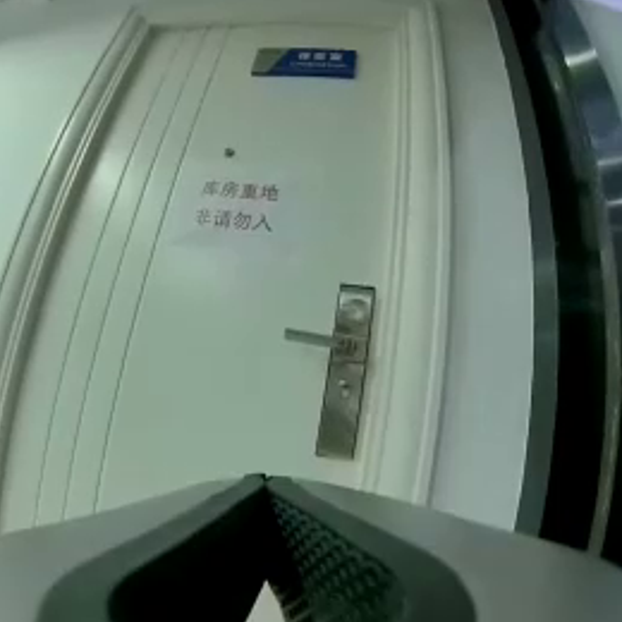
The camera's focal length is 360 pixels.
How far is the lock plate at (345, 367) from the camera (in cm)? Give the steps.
True size: about 33.7 cm
Edge pixels: (334, 455), (357, 287)
Size in pixels = sqrt((357 - 334)^2 + (455 - 287)^2) = 170 px
Depth = focal length * true size / size in pixels = 360 * 33.7 / 170 = 71.4 cm
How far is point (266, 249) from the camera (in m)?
0.79
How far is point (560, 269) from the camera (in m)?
0.58
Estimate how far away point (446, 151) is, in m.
0.75
